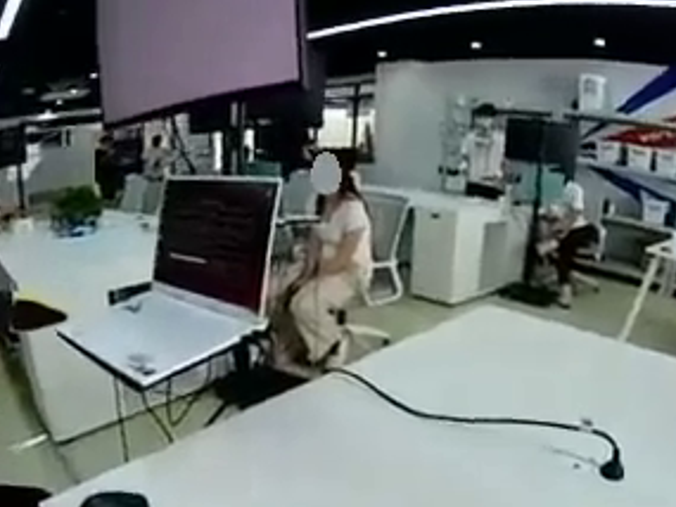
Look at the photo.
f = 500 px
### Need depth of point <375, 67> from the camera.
667.3cm.

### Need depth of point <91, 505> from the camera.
49.4cm.

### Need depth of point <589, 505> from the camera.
51.7cm.

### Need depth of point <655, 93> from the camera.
508.3cm.

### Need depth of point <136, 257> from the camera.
229.2cm.

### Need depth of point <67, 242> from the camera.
281.3cm.

